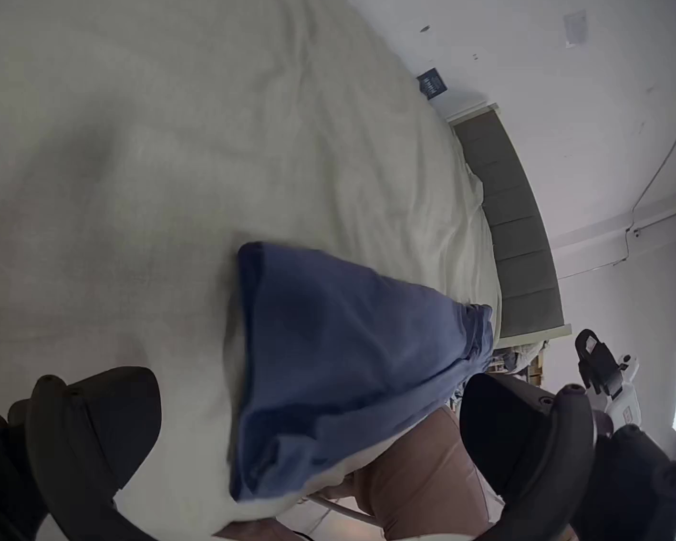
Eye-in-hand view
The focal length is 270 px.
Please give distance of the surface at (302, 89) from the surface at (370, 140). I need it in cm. 12.7 cm
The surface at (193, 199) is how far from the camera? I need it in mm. 123 mm
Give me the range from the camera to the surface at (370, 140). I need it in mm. 321 mm
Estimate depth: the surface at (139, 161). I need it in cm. 9.9 cm
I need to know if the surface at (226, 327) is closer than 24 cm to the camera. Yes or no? yes
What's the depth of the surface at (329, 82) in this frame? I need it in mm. 271 mm
